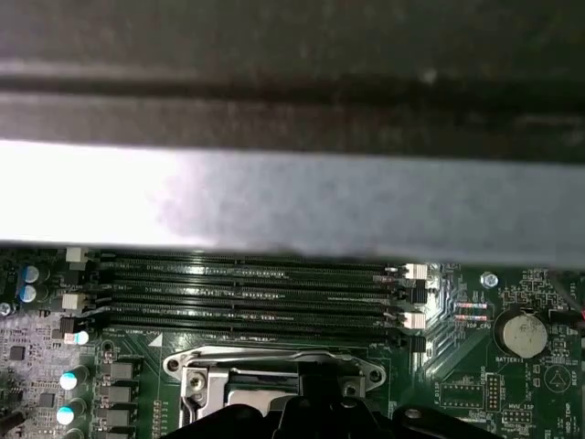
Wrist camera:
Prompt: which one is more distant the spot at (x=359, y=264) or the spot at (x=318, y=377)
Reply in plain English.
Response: Farther: the spot at (x=359, y=264)

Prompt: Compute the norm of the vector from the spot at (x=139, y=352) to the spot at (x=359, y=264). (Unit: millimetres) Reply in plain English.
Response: It's about 111 millimeters.

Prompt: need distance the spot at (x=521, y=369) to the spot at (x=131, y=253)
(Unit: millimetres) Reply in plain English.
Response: approx 191 millimeters

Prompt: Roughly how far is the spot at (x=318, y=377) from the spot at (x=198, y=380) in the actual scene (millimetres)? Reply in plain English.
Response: Around 61 millimeters, point to point.

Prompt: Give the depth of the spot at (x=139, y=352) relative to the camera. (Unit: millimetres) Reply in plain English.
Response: Somewhere near 169 millimeters.

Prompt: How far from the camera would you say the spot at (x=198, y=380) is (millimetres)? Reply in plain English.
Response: 162 millimeters, roughly.

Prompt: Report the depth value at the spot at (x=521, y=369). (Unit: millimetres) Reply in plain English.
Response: Approximately 167 millimeters.

